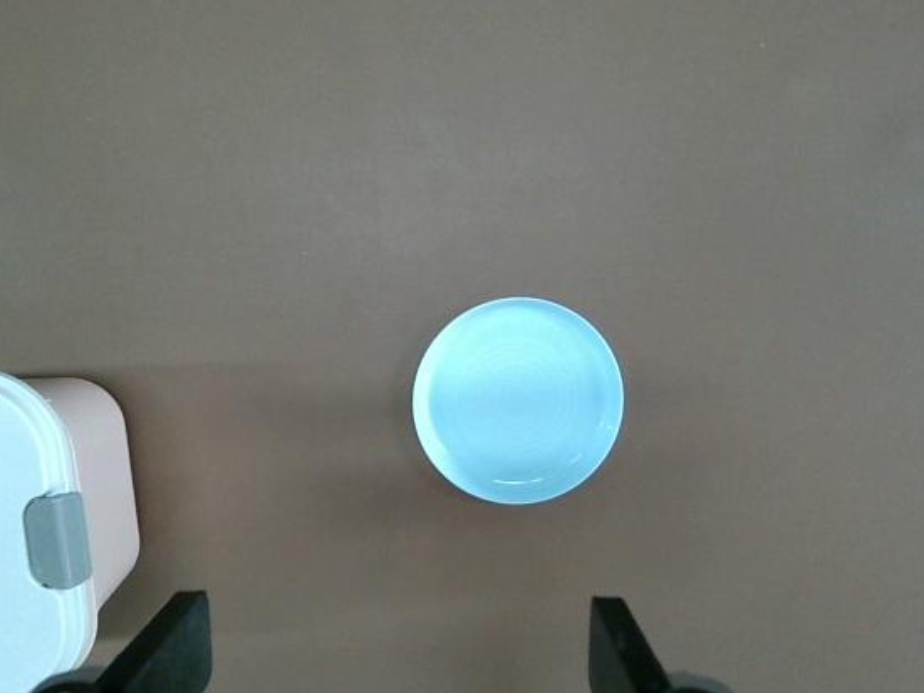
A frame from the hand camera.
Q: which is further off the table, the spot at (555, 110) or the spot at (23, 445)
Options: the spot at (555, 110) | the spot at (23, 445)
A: the spot at (23, 445)
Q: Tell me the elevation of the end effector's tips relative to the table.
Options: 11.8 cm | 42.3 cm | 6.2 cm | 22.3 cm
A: 42.3 cm
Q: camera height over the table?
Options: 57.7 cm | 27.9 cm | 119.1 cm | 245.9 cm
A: 57.7 cm
